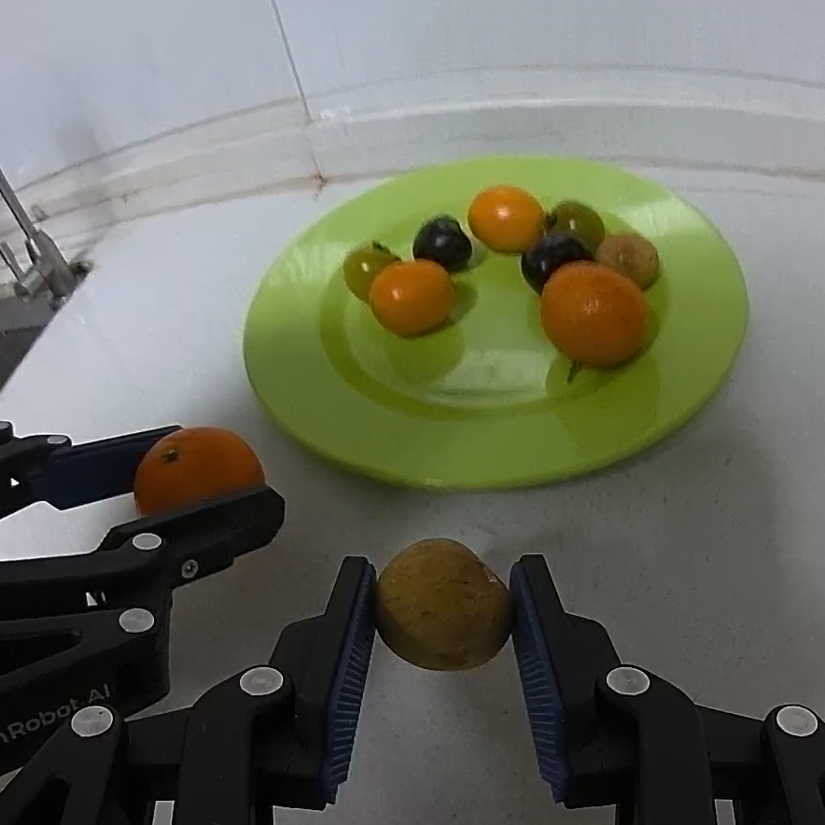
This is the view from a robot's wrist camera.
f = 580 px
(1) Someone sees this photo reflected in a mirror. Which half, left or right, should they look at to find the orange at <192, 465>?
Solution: right
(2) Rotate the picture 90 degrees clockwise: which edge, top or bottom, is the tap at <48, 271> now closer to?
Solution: top
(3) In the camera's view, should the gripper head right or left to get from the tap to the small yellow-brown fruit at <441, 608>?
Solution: right
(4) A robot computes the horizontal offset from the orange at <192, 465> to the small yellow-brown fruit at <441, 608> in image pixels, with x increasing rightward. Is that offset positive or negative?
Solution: positive
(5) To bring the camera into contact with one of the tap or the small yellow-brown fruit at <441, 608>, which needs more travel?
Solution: the tap
